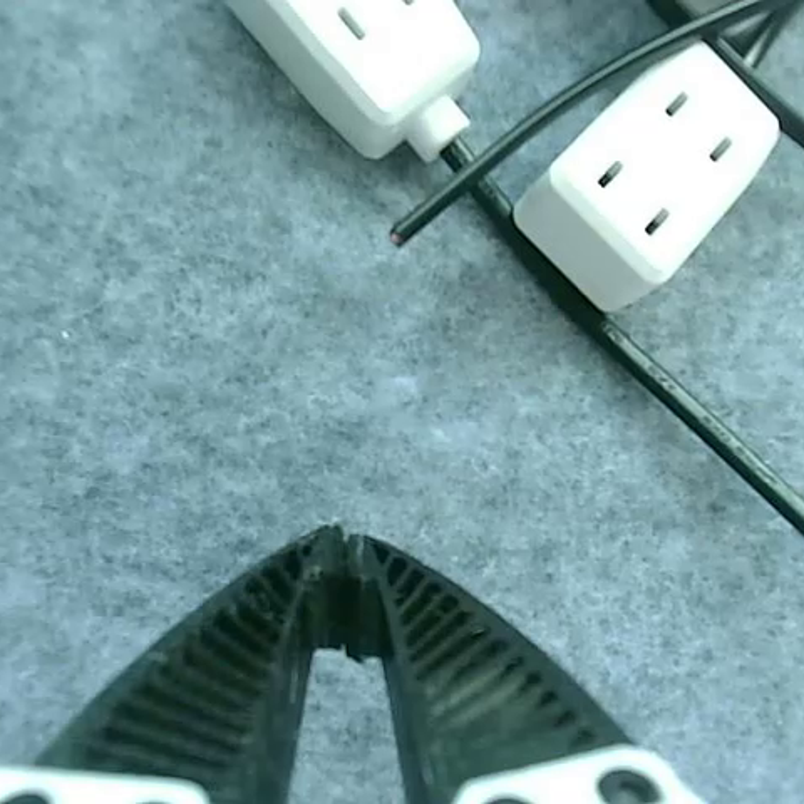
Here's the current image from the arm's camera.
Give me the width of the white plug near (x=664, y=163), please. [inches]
Looks like 1.2 in.
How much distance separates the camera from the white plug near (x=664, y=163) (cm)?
Depth: 14.1 cm.
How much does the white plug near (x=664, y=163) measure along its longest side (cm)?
It measures roughly 5.0 cm.
